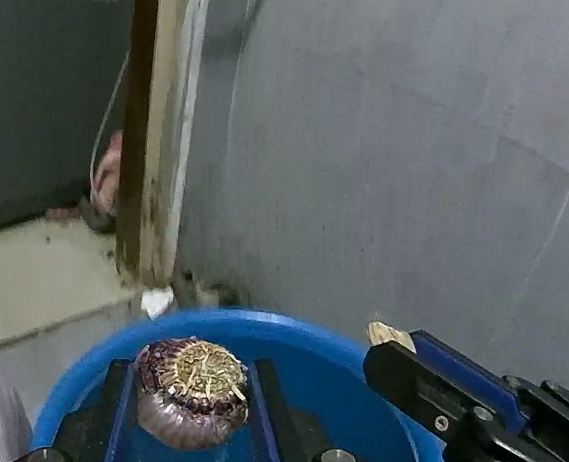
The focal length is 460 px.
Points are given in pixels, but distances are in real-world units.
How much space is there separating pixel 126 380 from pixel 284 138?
722 mm

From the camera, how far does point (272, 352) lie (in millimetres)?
378

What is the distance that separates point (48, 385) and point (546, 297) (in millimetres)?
809

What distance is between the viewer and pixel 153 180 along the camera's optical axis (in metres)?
0.866

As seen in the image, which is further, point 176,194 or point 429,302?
point 176,194

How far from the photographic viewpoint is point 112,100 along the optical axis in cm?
106.9

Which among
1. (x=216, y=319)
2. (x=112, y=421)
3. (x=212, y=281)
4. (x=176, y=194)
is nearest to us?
(x=112, y=421)

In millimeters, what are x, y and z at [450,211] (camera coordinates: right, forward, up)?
(233, 617, 28)

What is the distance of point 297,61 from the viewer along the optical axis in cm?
73.3

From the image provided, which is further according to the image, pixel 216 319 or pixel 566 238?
pixel 566 238

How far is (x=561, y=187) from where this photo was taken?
497 mm

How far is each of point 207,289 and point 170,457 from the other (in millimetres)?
565

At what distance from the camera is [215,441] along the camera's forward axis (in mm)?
108

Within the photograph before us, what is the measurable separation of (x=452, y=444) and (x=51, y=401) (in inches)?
9.77

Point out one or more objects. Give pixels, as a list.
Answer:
- blue bucket (380, 404)

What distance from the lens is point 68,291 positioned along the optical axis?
92.0 cm

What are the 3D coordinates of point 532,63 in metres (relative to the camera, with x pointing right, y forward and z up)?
(0.315, 0.483, 0.204)

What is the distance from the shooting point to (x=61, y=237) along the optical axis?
3.504 feet
